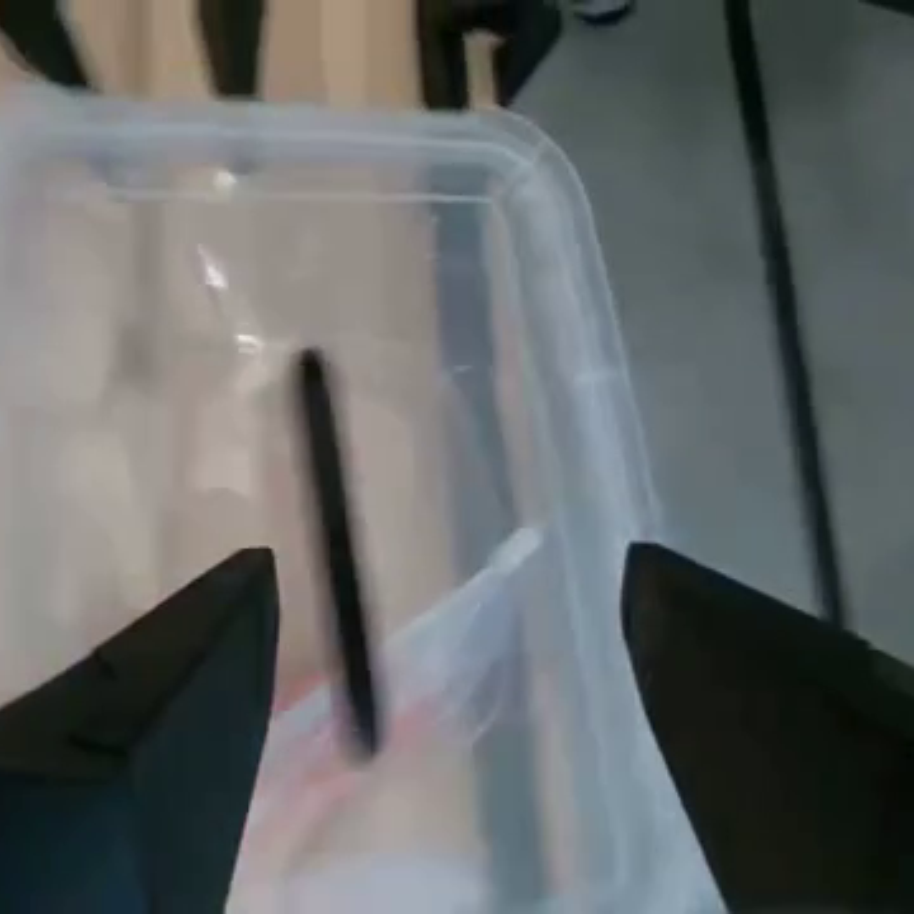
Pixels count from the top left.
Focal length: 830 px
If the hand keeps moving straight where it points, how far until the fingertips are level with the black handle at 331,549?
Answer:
8.8in.
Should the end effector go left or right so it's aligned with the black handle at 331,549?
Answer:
Left.
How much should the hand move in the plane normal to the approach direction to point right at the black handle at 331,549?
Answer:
Left by 1.0in, down by 4.3in.
